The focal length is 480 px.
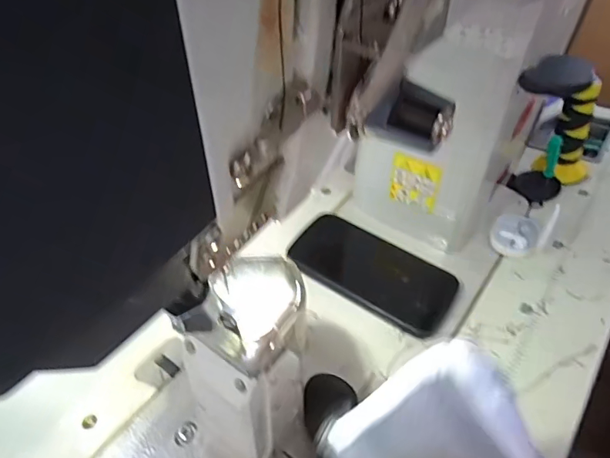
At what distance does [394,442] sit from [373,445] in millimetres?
11

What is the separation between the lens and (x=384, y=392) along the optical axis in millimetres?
269

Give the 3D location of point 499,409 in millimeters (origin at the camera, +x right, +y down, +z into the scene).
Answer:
(103, 95, 253)

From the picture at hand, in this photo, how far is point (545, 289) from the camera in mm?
472

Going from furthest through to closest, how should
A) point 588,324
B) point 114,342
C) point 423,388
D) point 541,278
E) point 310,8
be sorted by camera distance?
1. point 541,278
2. point 588,324
3. point 423,388
4. point 114,342
5. point 310,8

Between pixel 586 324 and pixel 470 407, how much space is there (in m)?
0.252

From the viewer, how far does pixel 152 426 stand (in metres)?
0.381

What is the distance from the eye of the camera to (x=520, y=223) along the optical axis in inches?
20.41

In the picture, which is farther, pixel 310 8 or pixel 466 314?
pixel 466 314

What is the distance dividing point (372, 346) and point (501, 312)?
131mm

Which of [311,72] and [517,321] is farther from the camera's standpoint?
[517,321]

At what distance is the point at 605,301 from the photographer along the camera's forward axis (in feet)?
1.474

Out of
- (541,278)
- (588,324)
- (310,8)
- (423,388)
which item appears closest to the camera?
(310,8)

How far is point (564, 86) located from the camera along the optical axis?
1.147 ft

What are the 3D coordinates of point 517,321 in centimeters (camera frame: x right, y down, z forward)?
(20.0, 8.7, 45.1)

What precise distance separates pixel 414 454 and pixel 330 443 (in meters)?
0.046

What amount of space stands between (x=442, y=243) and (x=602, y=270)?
156 mm

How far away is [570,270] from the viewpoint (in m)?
0.482

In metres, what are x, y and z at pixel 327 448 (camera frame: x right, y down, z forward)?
(0.013, 0.122, 0.265)

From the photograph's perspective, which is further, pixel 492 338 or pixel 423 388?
pixel 492 338

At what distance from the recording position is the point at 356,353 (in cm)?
43.2

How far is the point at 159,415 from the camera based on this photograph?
1.257ft

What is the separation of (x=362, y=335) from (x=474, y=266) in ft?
0.481
